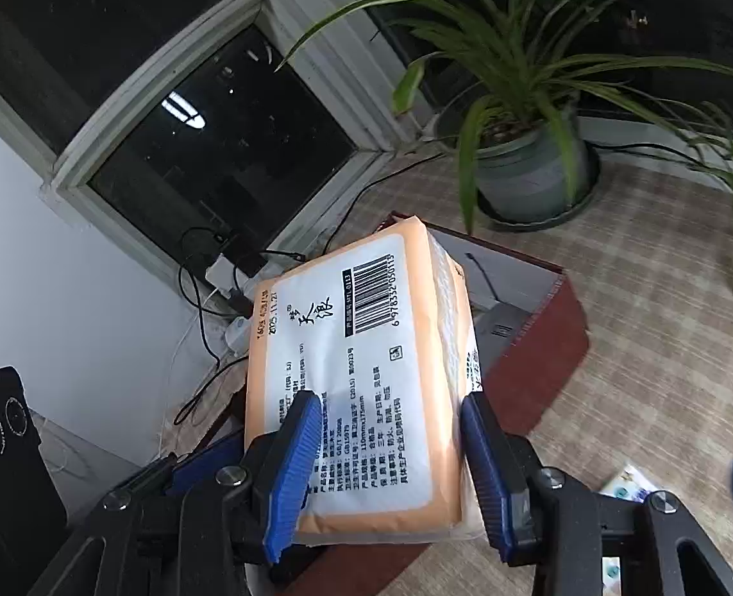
Question: What's the range from the camera to the spot at pixel column 438, row 180?
Answer: Looks like 52.6 centimetres.

Question: How far away from the viewer does the beige checked tablecloth at column 675, row 367 sit?
Answer: 22.2 centimetres.

Question: Depth-wise, how much farther is the orange-and-white soft plastic-wrapped tissue pack at column 369, row 385 than the spot at pixel column 299, row 470?
Answer: The gap is 2.3 centimetres.

Question: Quick one: the spot at pixel column 308, row 326 nearer the lens than the spot at pixel column 562, row 289?
Answer: yes

Question: How far away from the viewer does the spot at pixel column 218, row 67 sit?
Answer: Roughly 50.2 centimetres.

Question: For this image, determine the depth of the spot at pixel column 642, row 253.
Answer: Roughly 28.9 centimetres.

Question: depth from camera for the spot at pixel column 560, row 291
Answer: Approximately 21.5 centimetres.

Question: Calculate the distance from the beige checked tablecloth at column 675, row 367 to the orange-and-white soft plastic-wrapped tissue pack at column 369, row 385.
Answer: Estimated: 24.9 centimetres.

